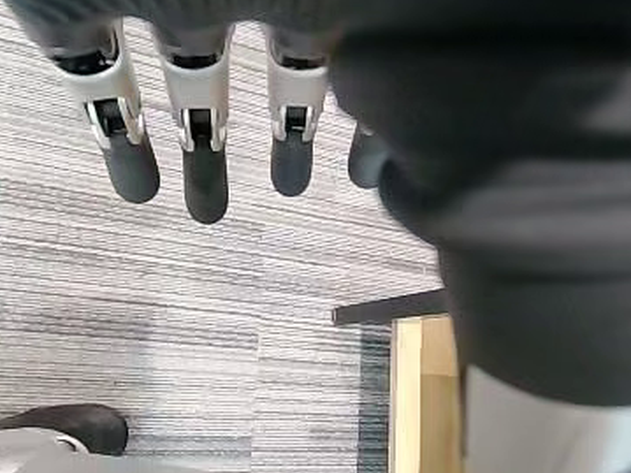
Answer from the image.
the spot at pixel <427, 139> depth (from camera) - 5.9 centimetres
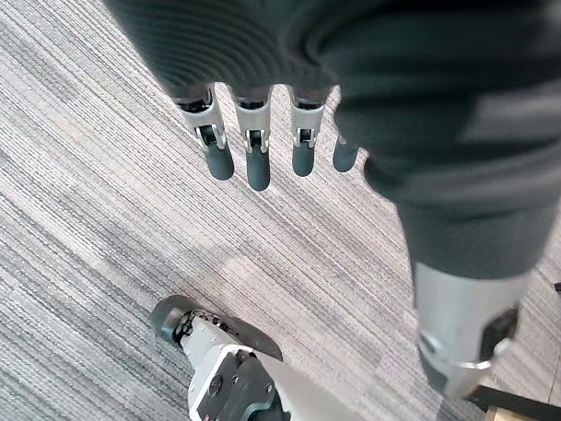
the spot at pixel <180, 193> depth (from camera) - 42.0 centimetres
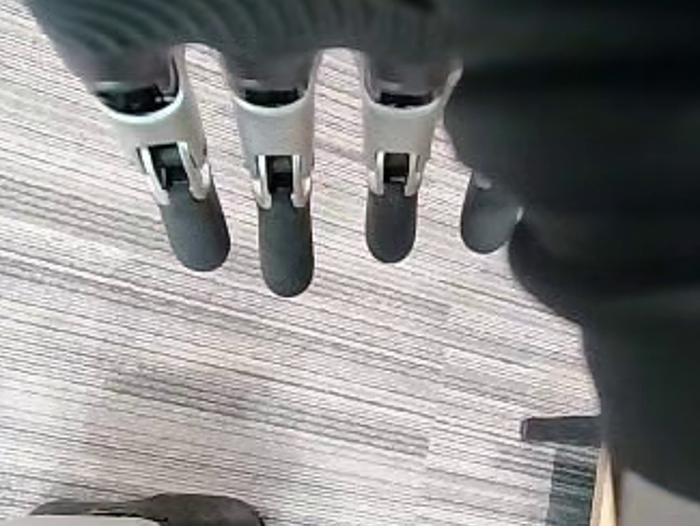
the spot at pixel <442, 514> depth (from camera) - 57.3 centimetres
